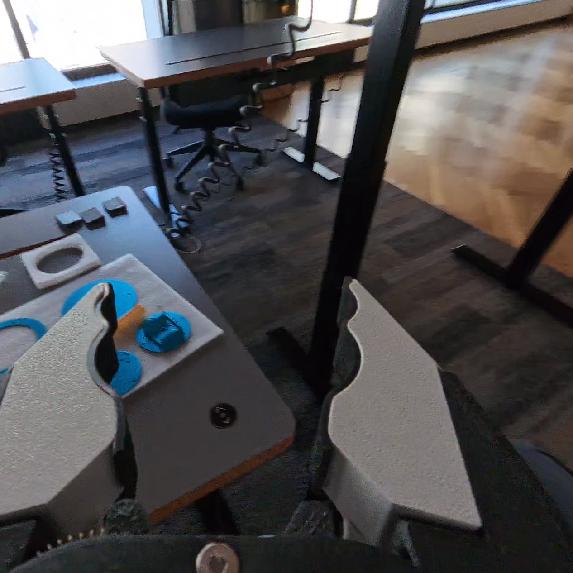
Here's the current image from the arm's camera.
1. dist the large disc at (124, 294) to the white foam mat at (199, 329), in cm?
15.5
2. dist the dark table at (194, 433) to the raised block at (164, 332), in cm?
16.6
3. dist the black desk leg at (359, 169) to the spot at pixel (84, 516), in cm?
77.5
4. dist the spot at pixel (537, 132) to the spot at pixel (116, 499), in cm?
368.8
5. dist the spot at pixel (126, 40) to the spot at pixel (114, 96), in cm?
57.4
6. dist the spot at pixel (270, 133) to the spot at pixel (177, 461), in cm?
299.3
